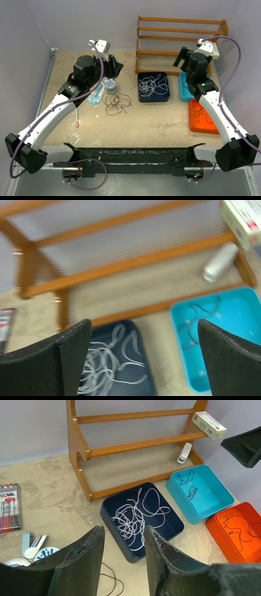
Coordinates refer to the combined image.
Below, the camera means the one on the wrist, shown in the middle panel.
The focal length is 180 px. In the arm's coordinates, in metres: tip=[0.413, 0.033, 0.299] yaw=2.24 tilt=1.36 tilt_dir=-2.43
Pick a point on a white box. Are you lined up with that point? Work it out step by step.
White box: at (251, 221)
Spot straight below the gripper: (172, 366)
Gap right in the image ≈ 0.153 m
Gap up in the image ≈ 0.190 m
Image right, in the arm's axes = (cos(yaw), sin(yaw)) = (cos(2.24), sin(2.24)) = (-0.620, 0.784)
Image up, in the arm's axes = (-sin(yaw), cos(yaw)) = (-0.784, -0.620)
Move = gap right × image right + gap up × image up = 0.153 × (-0.620, 0.784) + 0.190 × (-0.784, -0.620) = (-0.244, 0.002) m
Target = tip + move = (0.413, 0.033) + (-0.244, 0.002) = (0.169, 0.035) m
Length of the move = √((-0.244)² + 0.002²) = 0.244 m
Lined up (within 0.02 m)? 0.244 ≥ 0.02, so no
